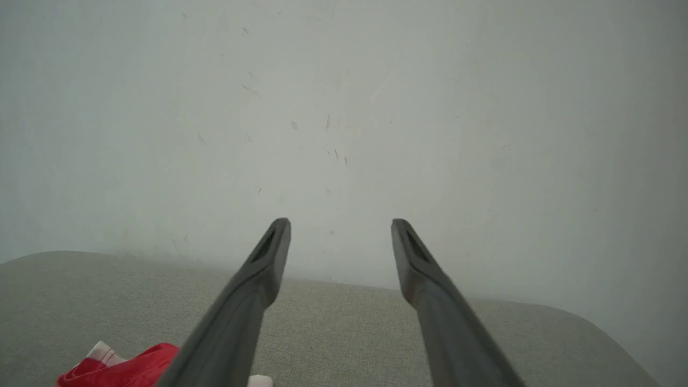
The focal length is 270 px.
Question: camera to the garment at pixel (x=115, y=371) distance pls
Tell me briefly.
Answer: Estimated at 20 centimeters.

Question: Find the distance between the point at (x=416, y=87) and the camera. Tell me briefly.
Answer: About 44 centimeters from the camera.

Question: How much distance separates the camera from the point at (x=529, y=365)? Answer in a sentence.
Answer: I'd say 30 centimeters.

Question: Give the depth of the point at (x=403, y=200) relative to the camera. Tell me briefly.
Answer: 50 centimeters.

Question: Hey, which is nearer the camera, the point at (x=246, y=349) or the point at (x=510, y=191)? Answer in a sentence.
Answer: The point at (x=246, y=349) is in front.

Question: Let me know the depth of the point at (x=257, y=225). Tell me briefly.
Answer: 57 centimeters from the camera.

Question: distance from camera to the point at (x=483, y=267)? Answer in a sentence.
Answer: I'd estimate 51 centimeters.

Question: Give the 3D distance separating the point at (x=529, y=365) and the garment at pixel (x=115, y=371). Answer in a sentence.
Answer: The distance is about 42 centimeters.

